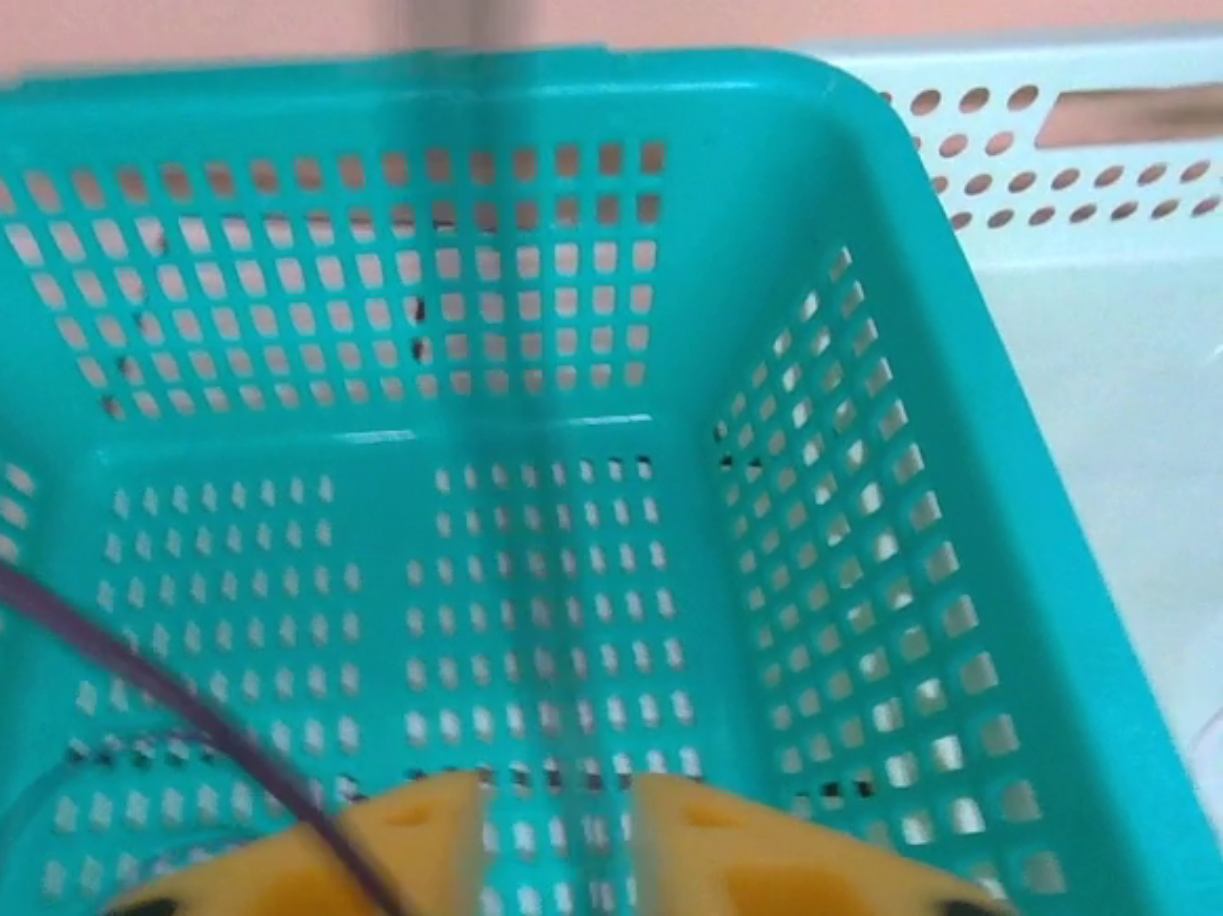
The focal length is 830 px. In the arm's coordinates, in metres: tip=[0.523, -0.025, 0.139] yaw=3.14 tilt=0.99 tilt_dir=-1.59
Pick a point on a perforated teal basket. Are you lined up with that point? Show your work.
Perforated teal basket: pixel (507, 274)
Going straight down, the gripper lands at: (544, 910)
Gap right in the image ≈ -0.011 m
Gap up in the image ≈ 0.153 m
Image right, in the arm's axes = (cos(yaw), sin(yaw)) = (cos(3.14), sin(3.14)) = (-1.000, 0.002)
Image up, in the arm's axes = (-sin(yaw), cos(yaw)) = (-0.002, -1.000)
Move = gap right · image right + gap up · image up = -0.011 · (-1.000, 0.002) + 0.153 · (-0.002, -1.000) = (0.011, -0.153) m
New position = tip + move = (0.523, -0.025) + (0.011, -0.153) = (0.534, -0.178) m
Length of the move = √(0.011² + (-0.153)²) = 0.153 m
Lined up (within 0.02 m)? 0.153 ≥ 0.02, so no
